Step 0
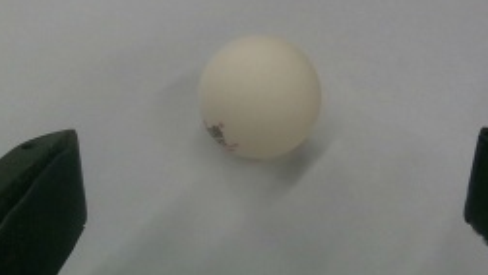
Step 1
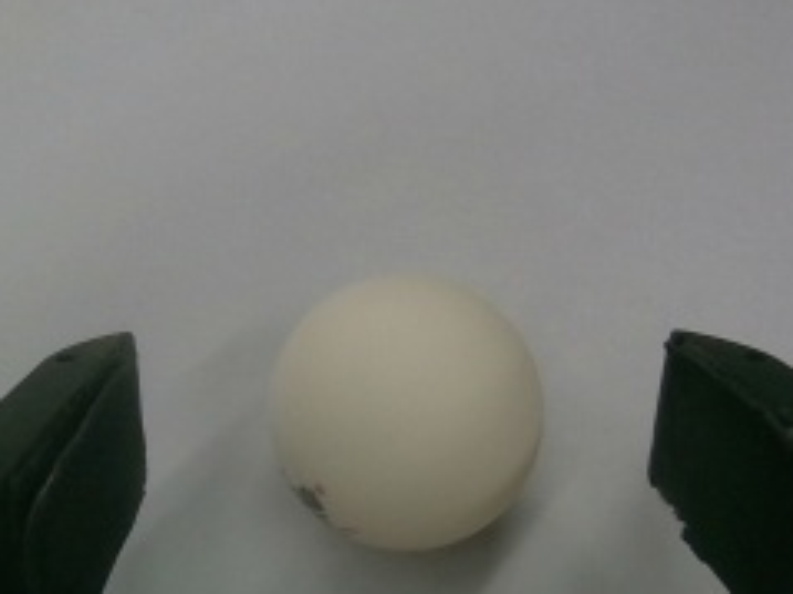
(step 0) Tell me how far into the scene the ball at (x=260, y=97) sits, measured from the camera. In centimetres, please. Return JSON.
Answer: {"estimate_cm": 12}
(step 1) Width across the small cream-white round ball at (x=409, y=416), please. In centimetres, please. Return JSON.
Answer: {"estimate_cm": 4}
